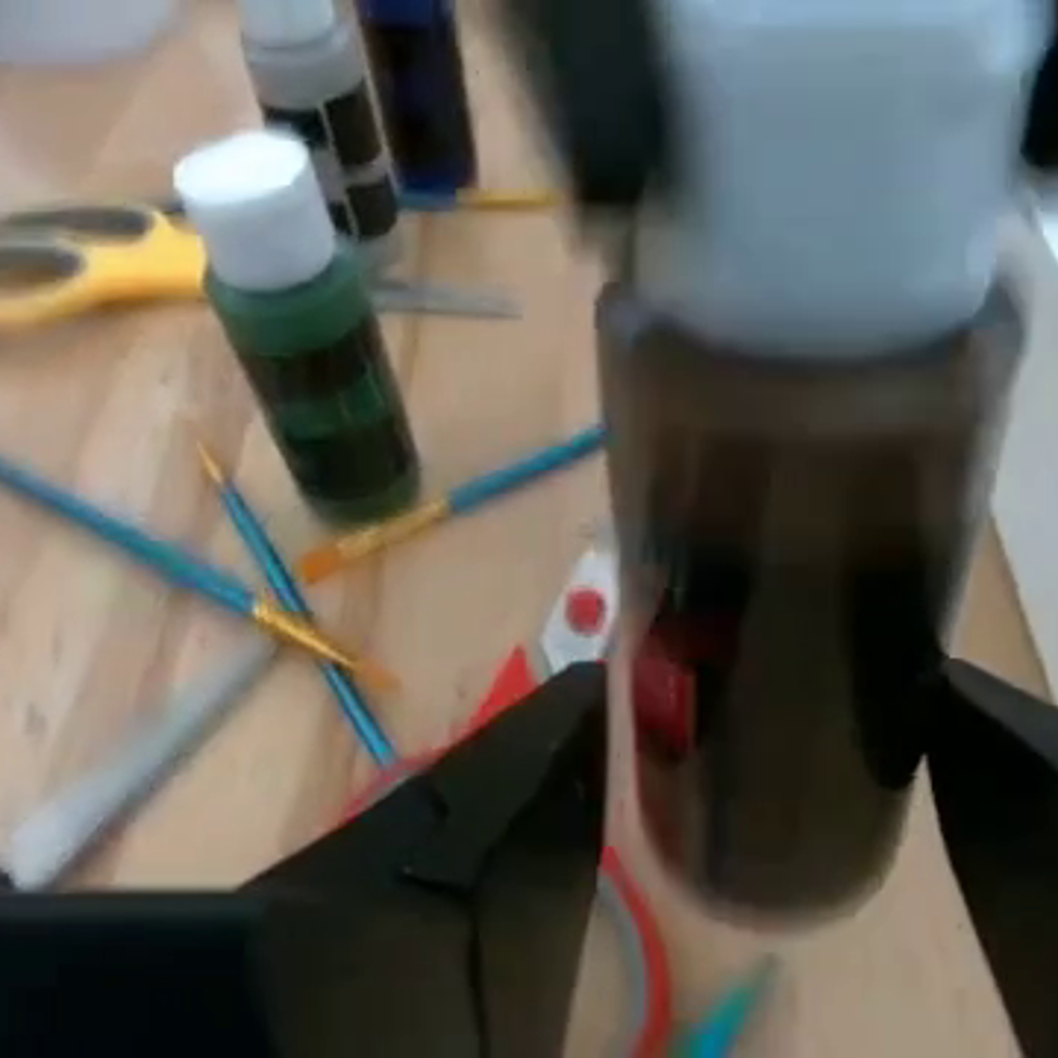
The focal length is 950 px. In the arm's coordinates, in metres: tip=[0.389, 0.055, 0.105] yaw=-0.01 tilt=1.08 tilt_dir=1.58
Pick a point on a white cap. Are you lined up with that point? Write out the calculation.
White cap: pixel (245, 180)
Where the gripper would land if lowered straight down: (754, 693)
Offset right in the picture ~ -0.091 m
Offset up in the picture ~ 0.114 m
Picture right, in the arm's axes = (cos(yaw), sin(yaw)) = (cos(-0.01), sin(-0.01)) = (1.000, -0.010)
Picture up, in the arm's axes = (-sin(yaw), cos(yaw)) = (0.010, 1.000)
Move = offset right * picture right + offset up * picture up = -0.091 * (1.000, -0.010) + 0.114 * (0.010, 1.000) = (-0.090, 0.115) m
New position = tip + move = (0.389, 0.055) + (-0.090, 0.115) = (0.299, 0.170) m
Distance to move = sqrt((-0.090)**2 + 0.115**2) = 0.146 m
Lined up (within 0.02 m)? 0.146 >= 0.02, so no
